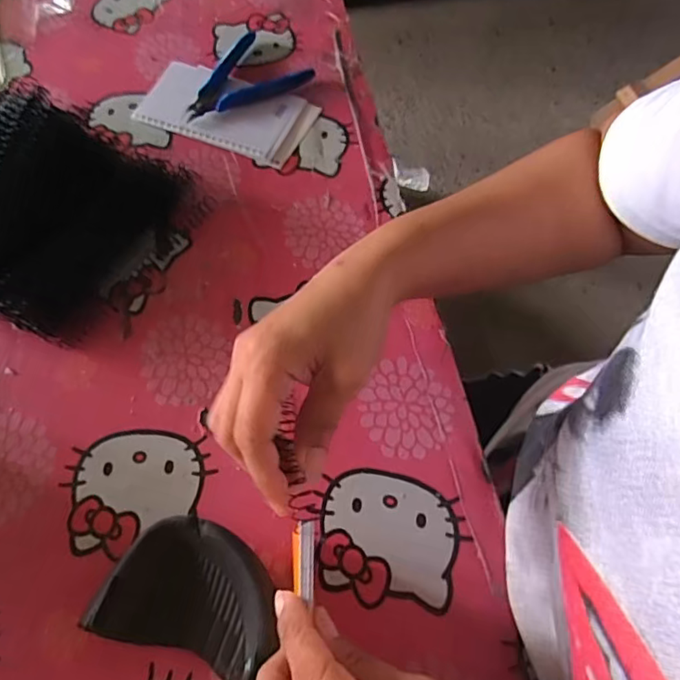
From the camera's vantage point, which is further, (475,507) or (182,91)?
(182,91)

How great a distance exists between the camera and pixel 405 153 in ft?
5.269

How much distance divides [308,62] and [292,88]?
0.038 m

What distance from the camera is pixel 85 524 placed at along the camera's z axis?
1.052ft

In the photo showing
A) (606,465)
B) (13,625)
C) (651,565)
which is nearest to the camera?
(651,565)

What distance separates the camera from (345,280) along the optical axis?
0.870 feet

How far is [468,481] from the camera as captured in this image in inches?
13.81

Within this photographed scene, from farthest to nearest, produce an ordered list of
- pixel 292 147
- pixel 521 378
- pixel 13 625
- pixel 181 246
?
pixel 521 378 → pixel 292 147 → pixel 181 246 → pixel 13 625

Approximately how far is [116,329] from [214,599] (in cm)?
18.9

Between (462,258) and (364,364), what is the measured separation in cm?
9.1

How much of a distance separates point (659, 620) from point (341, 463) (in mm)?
181

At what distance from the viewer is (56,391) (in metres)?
0.355

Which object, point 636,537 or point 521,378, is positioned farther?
point 521,378

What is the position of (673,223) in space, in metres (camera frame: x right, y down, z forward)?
(0.172, -0.062, 0.301)

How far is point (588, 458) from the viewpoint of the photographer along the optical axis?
0.826ft

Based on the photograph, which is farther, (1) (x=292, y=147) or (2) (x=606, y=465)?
(1) (x=292, y=147)

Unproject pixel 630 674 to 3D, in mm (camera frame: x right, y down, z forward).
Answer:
(108, 126, 226)

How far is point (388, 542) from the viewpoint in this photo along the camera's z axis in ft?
1.089

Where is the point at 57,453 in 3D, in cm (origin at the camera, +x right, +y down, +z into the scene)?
(-18.2, 7.1, 33.7)

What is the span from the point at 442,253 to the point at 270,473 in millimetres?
146

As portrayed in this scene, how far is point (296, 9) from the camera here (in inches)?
20.67

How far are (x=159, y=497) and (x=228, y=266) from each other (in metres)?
0.171

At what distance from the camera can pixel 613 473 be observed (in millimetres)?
231
